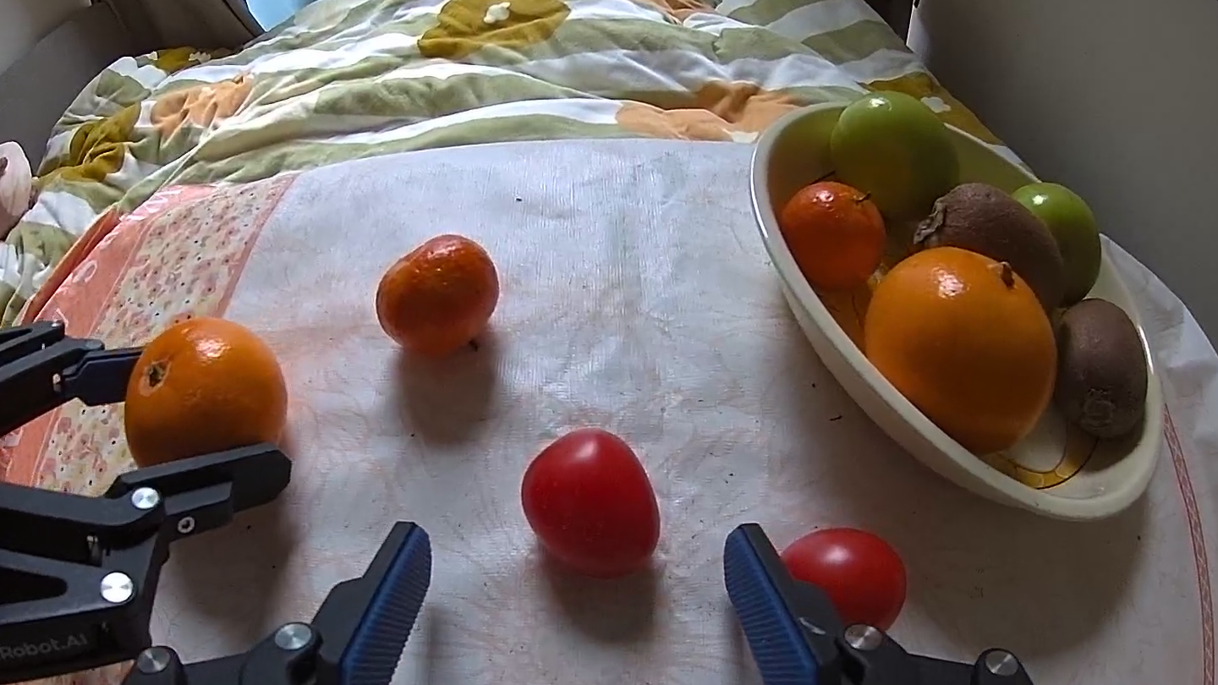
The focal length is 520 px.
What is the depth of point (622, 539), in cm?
11.1
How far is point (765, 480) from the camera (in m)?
0.14
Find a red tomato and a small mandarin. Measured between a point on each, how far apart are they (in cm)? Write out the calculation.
Red tomato: pixel (591, 502), depth ≈ 11.1 cm
Small mandarin: pixel (436, 294), depth ≈ 14.0 cm
Gap across the image ≈ 6.7 cm
Depth gap = 14.0 - 11.1 = 2.9 cm
Total distance = √(gap across the image² + depth gap²) = √(6.7² + 2.9²) = 7.3 cm
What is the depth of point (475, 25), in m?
0.66
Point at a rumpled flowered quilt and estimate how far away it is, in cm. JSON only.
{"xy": [488, 68], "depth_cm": 59.2}
